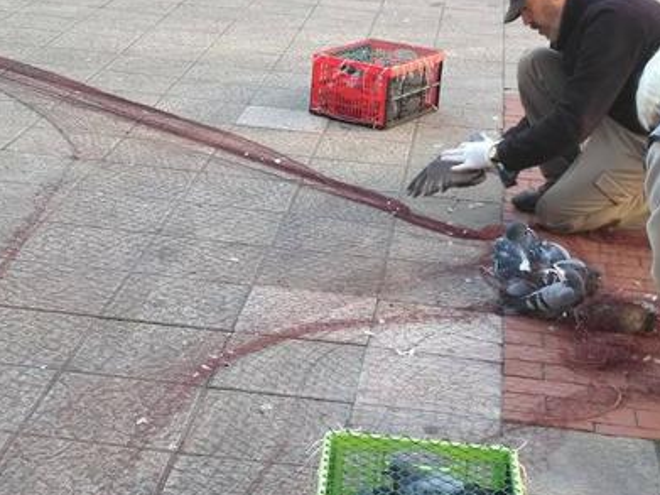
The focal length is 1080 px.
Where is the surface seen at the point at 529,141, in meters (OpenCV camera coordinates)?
(0.89, -0.47, 4.79)

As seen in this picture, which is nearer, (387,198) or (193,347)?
(193,347)

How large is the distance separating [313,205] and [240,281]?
3.06ft

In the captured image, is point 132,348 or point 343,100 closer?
point 132,348

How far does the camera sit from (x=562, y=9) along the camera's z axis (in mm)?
4751

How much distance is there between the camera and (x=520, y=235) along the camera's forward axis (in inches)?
184

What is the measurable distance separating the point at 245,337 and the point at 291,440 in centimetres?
68

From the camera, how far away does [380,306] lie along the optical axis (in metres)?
4.40

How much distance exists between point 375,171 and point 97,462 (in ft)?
9.35

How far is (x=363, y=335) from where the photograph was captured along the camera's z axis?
4173 millimetres

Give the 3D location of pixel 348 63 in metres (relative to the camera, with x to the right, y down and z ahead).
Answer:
(0.11, -1.08, 6.29)

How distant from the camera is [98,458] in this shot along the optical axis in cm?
336

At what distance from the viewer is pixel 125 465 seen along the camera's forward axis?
3336 mm

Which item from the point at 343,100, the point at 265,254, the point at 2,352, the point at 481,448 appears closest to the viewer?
the point at 481,448

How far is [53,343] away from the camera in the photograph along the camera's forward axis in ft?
13.0

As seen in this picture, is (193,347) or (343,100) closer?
(193,347)

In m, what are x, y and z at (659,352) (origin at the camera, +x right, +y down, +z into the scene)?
(1.29, 0.41, 4.22)

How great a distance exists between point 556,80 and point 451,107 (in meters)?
1.67

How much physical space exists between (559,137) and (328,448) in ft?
7.91

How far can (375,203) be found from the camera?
5383 mm

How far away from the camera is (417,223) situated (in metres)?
5.22

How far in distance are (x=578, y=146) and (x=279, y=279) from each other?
1.61 m

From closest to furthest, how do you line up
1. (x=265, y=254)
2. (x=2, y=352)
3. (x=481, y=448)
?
(x=481, y=448)
(x=2, y=352)
(x=265, y=254)
